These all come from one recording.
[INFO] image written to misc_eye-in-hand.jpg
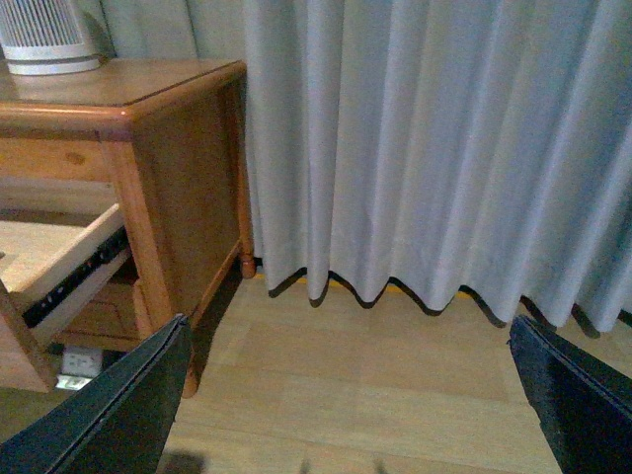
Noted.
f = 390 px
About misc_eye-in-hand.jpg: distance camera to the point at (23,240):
0.516m
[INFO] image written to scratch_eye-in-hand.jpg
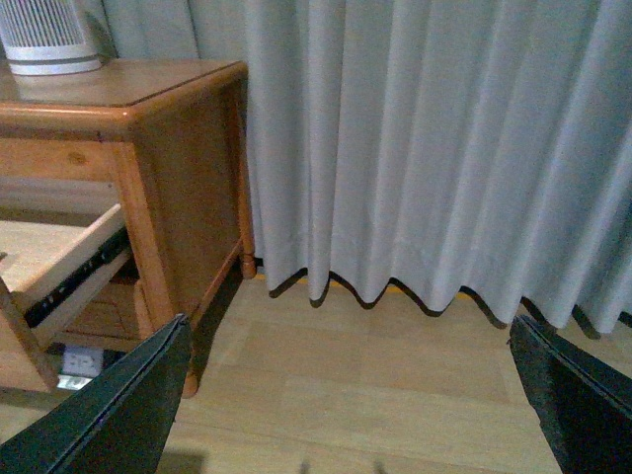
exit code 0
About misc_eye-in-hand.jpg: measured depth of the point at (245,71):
0.704m
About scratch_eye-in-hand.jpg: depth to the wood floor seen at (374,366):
0.782m
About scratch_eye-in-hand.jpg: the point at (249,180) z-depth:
0.853m
